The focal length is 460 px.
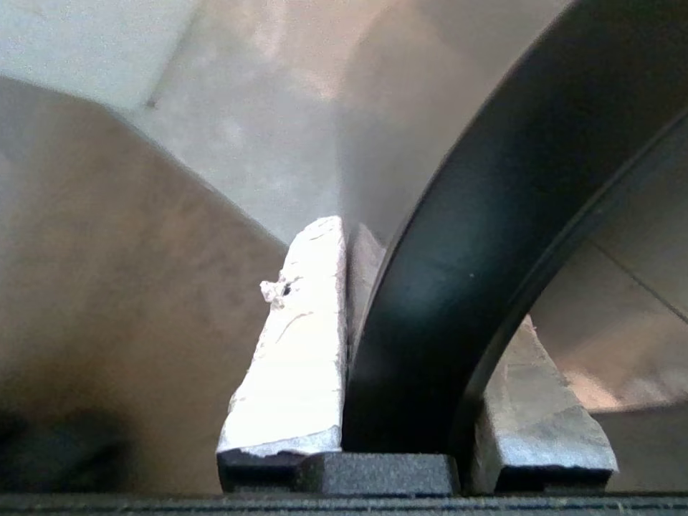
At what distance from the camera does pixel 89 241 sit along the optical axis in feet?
1.940

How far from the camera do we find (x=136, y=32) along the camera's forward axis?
1.504ft

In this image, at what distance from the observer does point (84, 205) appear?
0.591 m

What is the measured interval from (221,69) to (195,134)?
0.079 meters

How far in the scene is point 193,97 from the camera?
53.8 centimetres

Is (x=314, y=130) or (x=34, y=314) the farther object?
(x=34, y=314)

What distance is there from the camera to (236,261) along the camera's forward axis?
0.533 metres

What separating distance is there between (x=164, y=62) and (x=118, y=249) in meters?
0.231

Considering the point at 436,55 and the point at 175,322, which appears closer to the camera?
the point at 436,55

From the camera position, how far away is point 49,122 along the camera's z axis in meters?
0.601

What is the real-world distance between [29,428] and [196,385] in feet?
0.610

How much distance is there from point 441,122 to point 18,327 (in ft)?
2.028

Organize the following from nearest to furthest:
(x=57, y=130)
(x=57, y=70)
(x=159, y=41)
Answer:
1. (x=57, y=70)
2. (x=159, y=41)
3. (x=57, y=130)

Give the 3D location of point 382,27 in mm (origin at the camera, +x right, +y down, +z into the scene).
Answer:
(39, -237, 477)

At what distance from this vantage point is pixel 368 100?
48.3cm

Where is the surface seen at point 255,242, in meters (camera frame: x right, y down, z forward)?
(-0.100, -0.017, 0.525)

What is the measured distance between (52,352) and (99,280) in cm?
13.0

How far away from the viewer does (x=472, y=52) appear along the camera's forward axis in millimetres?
453

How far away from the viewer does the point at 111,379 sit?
0.593m

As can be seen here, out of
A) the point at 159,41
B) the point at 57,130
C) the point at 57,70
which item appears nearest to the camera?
the point at 57,70

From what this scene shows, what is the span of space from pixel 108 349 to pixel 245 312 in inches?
8.03

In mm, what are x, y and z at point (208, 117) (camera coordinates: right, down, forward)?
(-155, -161, 534)

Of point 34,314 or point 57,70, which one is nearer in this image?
point 57,70
